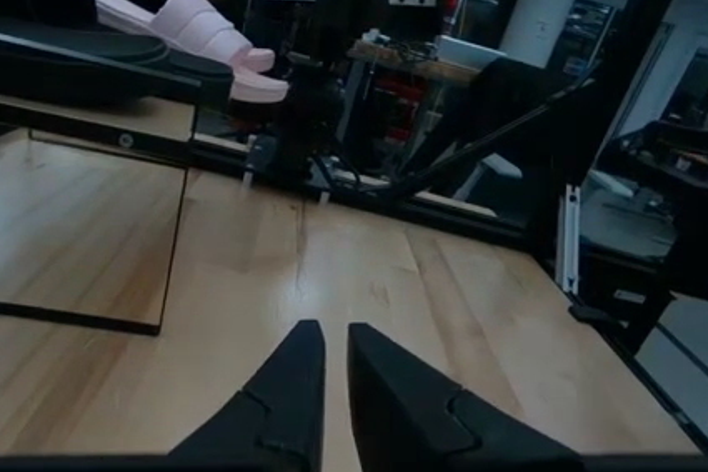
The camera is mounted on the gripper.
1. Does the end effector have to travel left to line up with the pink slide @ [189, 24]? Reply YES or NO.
YES
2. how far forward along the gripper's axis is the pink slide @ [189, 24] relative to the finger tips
Looks like 42.5 centimetres.
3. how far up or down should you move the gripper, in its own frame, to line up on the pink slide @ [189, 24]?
You'd move 9.0 centimetres up.
